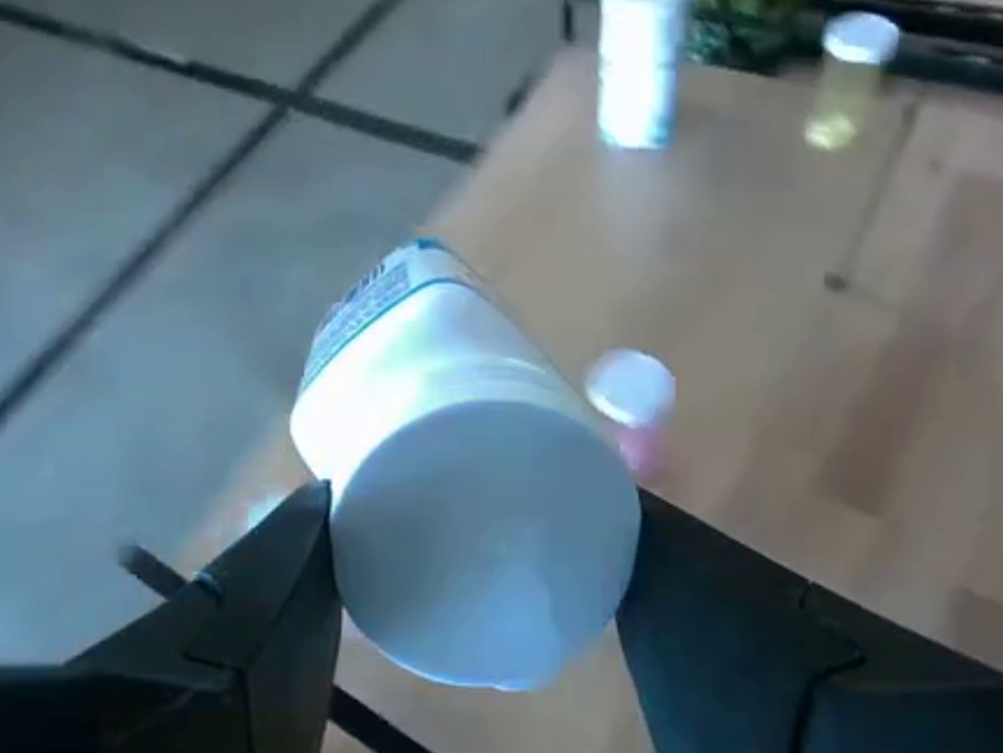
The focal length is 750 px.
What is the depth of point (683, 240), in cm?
37.6
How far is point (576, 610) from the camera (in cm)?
9.6
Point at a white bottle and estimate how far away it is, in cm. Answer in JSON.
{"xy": [630, 110], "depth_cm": 40.0}
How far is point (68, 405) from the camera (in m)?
1.677
